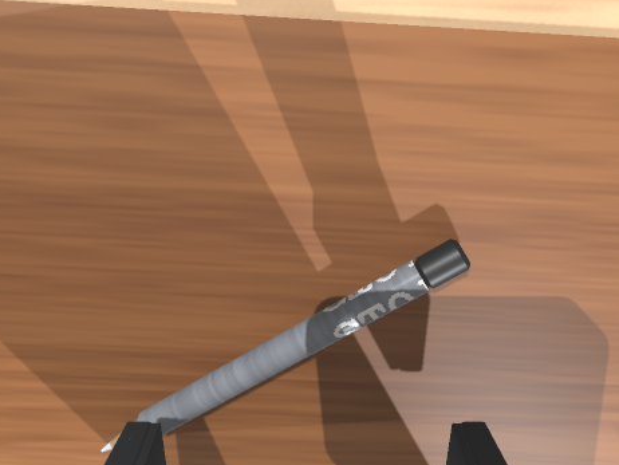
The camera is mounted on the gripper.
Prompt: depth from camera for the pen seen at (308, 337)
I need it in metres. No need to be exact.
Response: 0.12

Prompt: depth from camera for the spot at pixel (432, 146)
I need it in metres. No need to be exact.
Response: 0.11

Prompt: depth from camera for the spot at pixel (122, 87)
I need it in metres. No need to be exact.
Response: 0.10

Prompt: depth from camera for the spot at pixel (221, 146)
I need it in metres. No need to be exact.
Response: 0.11

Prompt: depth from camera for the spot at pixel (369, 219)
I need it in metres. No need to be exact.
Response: 0.11

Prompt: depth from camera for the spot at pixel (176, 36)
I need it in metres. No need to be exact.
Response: 0.10

